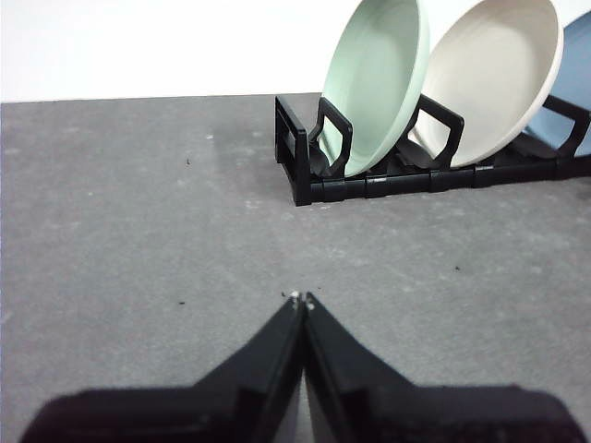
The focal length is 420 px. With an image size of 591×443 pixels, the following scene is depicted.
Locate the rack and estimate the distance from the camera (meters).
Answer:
(305, 157), 0.398 meters

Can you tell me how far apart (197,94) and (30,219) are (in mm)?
420

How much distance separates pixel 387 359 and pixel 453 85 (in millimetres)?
378

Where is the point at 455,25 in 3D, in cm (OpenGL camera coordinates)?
(18.4, 23.6, -50.6)

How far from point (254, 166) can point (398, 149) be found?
17.4 cm

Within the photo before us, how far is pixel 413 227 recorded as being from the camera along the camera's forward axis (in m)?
0.400

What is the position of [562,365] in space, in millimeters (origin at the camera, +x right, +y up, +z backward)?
(166, -91, -268)

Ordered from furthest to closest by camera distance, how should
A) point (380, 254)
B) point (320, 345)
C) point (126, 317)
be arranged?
point (380, 254) → point (126, 317) → point (320, 345)

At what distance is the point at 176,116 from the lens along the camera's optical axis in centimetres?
63.5

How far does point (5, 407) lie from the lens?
23.1 cm

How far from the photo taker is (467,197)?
0.452 m

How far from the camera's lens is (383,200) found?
0.442m

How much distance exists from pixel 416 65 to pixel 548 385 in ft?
0.852

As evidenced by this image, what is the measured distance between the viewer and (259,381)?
8.0cm

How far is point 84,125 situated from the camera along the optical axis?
59.4 cm

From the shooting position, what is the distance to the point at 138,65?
2.270 ft

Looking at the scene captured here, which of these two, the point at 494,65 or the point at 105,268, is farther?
the point at 494,65

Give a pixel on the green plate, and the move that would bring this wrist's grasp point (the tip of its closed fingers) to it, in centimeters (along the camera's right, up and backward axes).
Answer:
(376, 85), offset (8.0, 17.5, -32.1)

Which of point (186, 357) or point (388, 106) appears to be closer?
point (186, 357)
